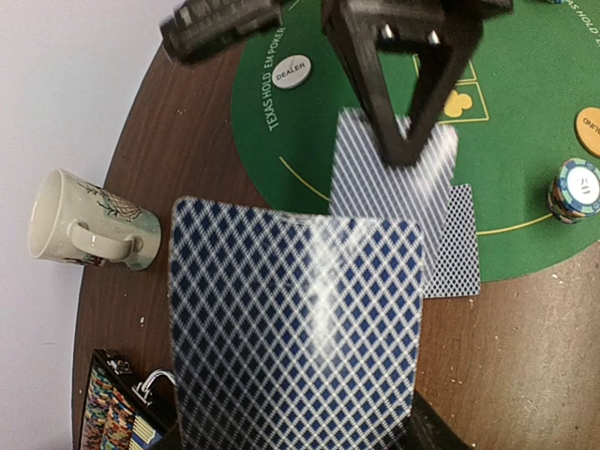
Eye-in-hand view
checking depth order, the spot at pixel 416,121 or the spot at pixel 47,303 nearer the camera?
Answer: the spot at pixel 416,121
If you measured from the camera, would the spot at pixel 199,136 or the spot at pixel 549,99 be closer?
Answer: the spot at pixel 549,99
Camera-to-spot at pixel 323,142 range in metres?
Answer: 0.284m
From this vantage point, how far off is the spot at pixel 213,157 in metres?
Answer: 0.338m
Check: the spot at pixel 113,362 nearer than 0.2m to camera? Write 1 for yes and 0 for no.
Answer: 0
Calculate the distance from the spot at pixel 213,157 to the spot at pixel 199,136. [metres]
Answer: 0.045m
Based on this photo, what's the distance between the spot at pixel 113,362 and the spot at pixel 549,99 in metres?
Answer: 0.528m
